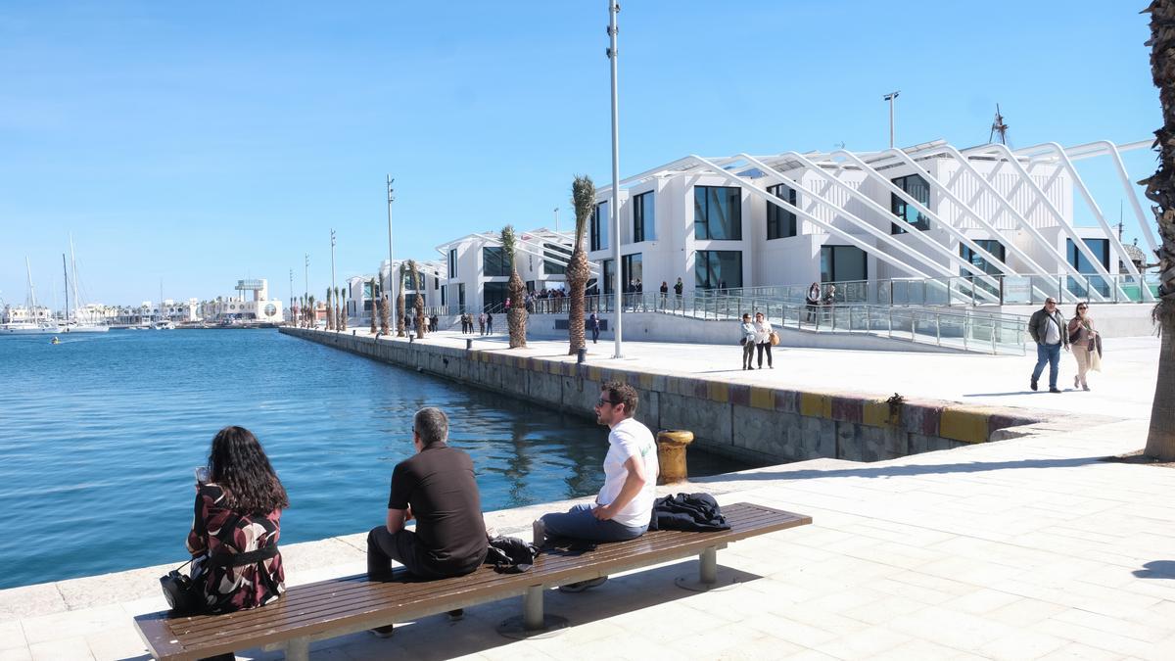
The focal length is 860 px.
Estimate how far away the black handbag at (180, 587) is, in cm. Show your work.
Opposite edges: (186, 561), (186, 615)
Physical size ~ 24.4 cm
Size in the image = 615 - 561 = 54 px
Distance from the camera = focal length * physical size / size in the image = 860 * 24.4 / 54 = 388.6 cm
